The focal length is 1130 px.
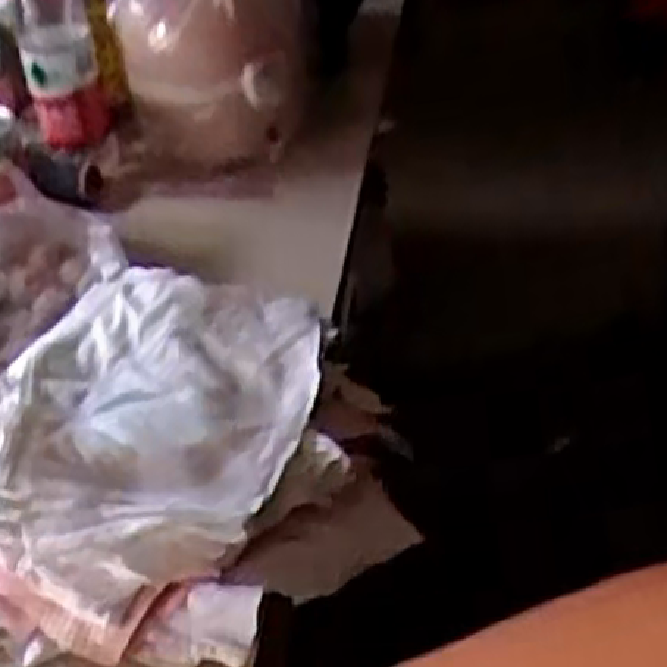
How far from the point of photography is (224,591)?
1.864ft

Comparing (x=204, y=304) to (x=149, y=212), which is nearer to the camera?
(x=204, y=304)

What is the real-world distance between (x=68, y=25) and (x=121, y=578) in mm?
574

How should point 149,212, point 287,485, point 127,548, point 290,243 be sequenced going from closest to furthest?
point 127,548
point 287,485
point 149,212
point 290,243

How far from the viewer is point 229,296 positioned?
0.708 m

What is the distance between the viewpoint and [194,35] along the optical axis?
3.258 feet

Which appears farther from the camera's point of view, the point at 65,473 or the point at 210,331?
the point at 210,331

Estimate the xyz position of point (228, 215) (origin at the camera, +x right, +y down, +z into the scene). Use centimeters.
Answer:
(-9.2, -10.2, 99.7)

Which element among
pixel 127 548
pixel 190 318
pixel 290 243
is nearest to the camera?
pixel 127 548

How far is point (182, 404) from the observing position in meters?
0.639

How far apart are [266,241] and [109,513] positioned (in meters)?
0.545

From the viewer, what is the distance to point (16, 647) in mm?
586

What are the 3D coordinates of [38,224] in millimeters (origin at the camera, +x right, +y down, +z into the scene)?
(-211, -78, 812)

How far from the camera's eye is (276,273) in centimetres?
114.2

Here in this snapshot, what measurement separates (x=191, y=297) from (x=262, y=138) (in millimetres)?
328

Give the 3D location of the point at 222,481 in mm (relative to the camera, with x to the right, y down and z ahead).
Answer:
(-59, 79, 598)

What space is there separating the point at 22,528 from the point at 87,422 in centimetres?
9.1

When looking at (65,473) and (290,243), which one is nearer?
(65,473)

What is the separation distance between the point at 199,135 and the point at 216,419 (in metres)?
0.413

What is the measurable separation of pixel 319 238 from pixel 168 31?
0.259 m

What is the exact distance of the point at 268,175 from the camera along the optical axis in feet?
3.224

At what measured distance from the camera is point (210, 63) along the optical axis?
1005mm

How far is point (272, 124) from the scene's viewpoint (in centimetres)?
98.3
